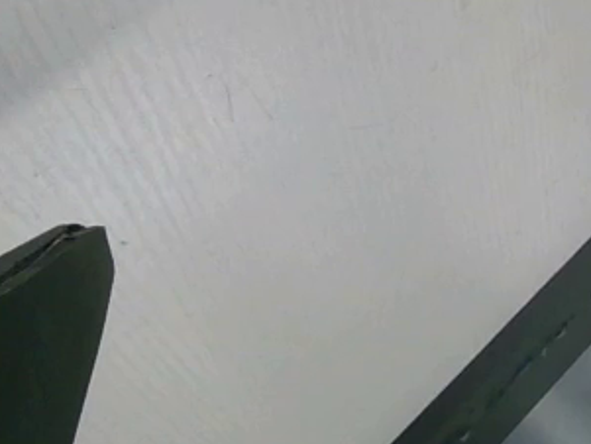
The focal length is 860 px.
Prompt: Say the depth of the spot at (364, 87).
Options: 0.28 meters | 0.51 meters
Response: 0.28 meters

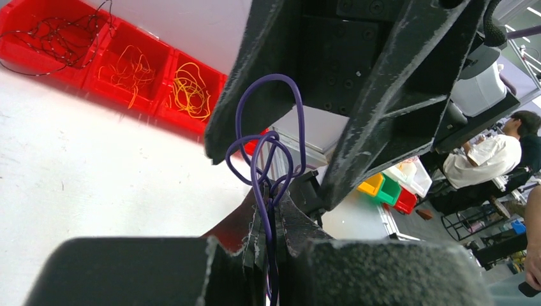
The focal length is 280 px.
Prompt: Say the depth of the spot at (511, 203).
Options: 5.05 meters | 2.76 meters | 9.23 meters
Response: 2.76 meters

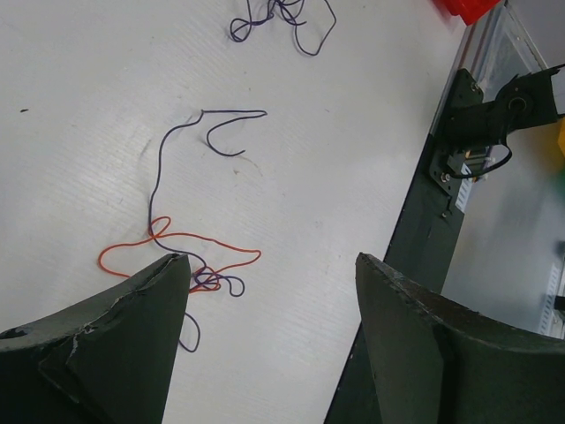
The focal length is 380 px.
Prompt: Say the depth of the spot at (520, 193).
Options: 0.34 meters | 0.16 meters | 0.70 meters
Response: 0.70 meters

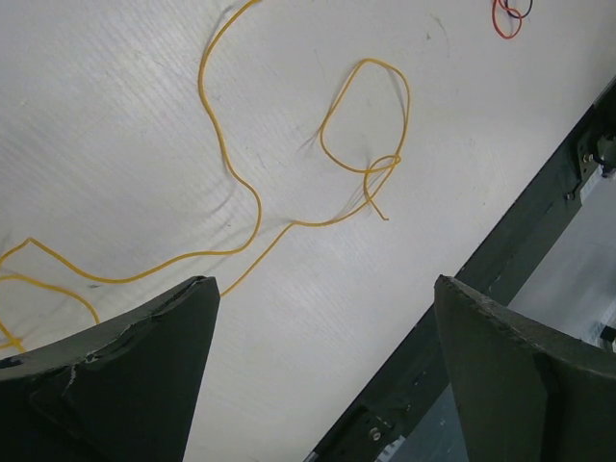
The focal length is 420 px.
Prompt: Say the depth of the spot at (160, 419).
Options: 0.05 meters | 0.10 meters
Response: 0.10 meters

